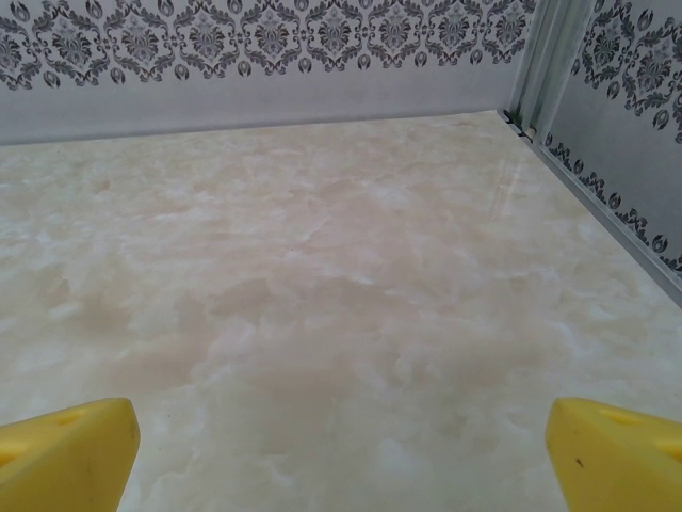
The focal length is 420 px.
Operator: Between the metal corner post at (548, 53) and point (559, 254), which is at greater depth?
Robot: metal corner post at (548, 53)
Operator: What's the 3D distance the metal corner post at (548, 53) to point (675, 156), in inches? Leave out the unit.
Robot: 6.8
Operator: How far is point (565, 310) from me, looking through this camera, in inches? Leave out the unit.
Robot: 9.9
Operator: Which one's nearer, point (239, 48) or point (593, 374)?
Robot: point (593, 374)
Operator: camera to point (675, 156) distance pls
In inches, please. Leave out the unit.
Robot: 12.7
